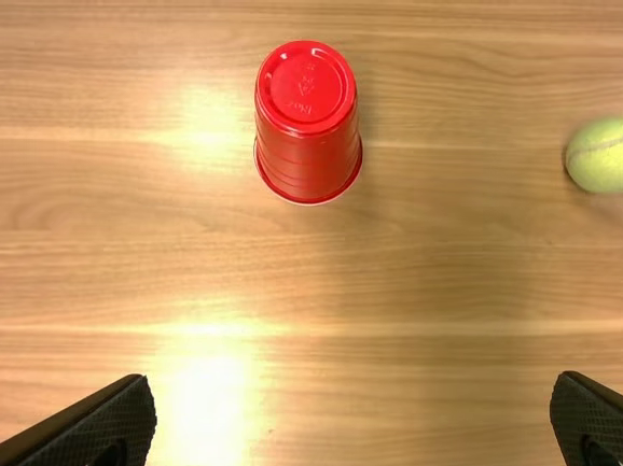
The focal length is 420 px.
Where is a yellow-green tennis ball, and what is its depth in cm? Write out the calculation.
Pixel: (609, 155)
Endpoints: (610, 117), (610, 192)
Size in pixels = 192 - 117 = 75 px
True size ~ 6.0 cm
Depth = focal length * true size / size in pixels = 420 * 6.0 / 75 = 33.6 cm
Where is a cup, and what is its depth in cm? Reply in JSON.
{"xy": [307, 147], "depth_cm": 27.2}
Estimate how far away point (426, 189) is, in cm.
37.6
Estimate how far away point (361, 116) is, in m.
0.378
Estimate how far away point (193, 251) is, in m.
0.352
